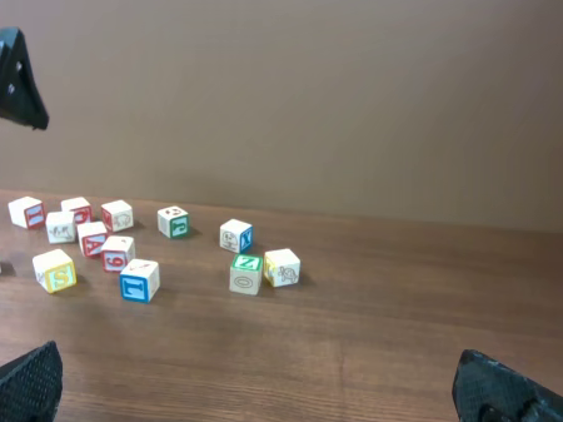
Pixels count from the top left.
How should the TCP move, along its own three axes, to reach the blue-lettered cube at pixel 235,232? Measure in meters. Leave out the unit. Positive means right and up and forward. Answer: [-0.031, -0.152, 0.382]
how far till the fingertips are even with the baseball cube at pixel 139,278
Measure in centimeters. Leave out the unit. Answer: 27.1
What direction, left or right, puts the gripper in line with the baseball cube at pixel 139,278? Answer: left
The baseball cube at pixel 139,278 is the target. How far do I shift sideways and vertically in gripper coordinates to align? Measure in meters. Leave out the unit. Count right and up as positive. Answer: [-0.121, -0.149]
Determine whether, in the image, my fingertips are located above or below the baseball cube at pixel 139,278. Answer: below
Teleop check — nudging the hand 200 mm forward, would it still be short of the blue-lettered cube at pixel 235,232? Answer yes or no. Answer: yes
